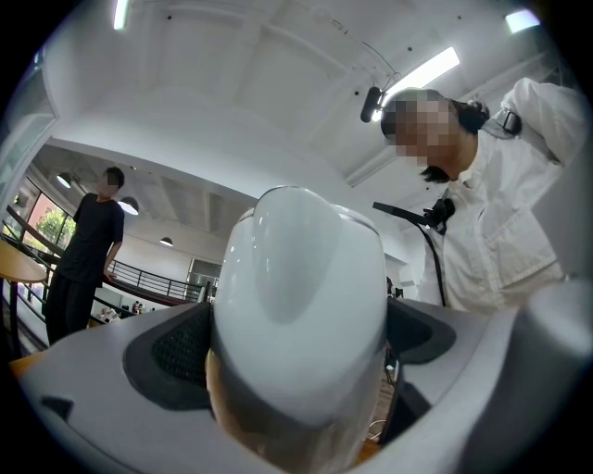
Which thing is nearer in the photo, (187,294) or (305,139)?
(305,139)

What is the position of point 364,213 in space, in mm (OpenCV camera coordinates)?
(1412, -489, 2805)

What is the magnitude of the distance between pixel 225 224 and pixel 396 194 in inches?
243.81

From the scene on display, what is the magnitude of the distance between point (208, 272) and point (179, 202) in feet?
12.10

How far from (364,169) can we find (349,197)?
614 mm

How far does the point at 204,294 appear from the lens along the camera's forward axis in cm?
523.8

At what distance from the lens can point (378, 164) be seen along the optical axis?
2247mm

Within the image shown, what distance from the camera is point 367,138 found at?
200.0cm

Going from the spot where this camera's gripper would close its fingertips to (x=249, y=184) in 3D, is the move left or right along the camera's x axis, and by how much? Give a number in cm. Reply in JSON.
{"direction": "left", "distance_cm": 57.5}

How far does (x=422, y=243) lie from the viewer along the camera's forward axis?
3.50 m

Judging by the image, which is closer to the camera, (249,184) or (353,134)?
(249,184)

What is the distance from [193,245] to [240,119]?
6.21m

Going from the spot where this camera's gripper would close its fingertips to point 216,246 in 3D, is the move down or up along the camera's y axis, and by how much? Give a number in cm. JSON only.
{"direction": "down", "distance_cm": 46.9}

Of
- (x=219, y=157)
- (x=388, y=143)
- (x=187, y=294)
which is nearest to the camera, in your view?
(x=219, y=157)

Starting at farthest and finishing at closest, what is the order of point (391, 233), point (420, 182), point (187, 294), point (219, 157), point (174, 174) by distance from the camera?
point (187, 294) > point (391, 233) > point (420, 182) > point (219, 157) > point (174, 174)

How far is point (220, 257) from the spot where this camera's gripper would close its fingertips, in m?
7.47

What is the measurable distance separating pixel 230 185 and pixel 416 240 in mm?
5056

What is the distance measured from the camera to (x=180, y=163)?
3.713ft

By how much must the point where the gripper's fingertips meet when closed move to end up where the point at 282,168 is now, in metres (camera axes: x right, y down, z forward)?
(-0.242, -1.047, 1.801)

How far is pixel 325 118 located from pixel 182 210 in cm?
578.9

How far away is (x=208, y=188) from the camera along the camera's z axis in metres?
1.36

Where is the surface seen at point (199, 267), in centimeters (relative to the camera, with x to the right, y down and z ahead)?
(-485.7, 152.5, 601.2)

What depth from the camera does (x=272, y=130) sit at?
2022 millimetres

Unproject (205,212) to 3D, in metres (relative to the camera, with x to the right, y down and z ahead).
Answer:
(-3.599, -0.925, 4.819)

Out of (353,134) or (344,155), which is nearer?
(353,134)

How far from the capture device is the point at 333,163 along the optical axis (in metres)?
2.56

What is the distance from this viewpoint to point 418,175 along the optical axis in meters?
2.37
